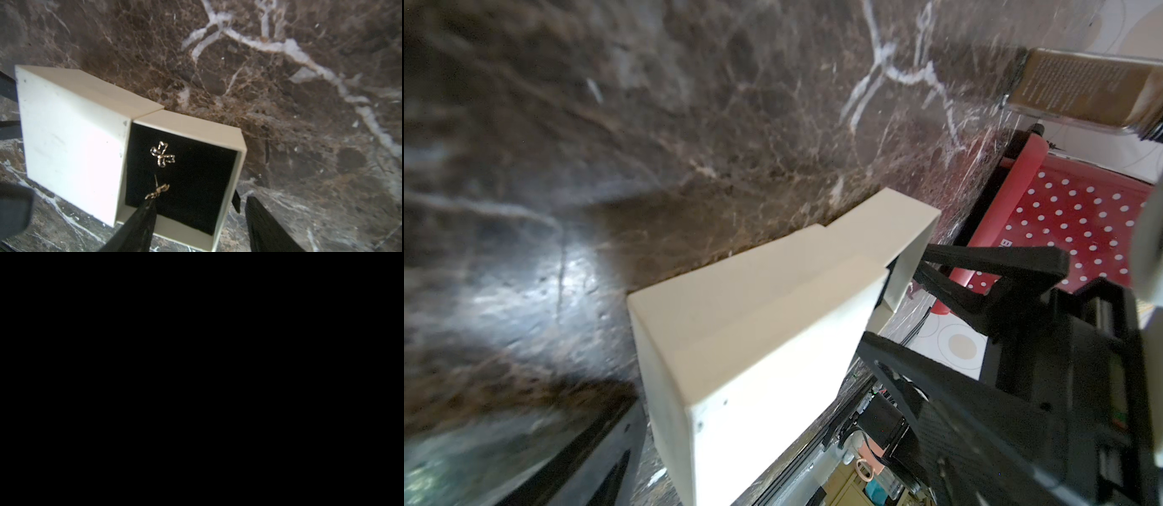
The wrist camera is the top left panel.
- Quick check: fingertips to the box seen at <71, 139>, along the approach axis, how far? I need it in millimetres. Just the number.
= 9
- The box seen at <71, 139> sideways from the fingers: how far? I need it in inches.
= left by 3.1
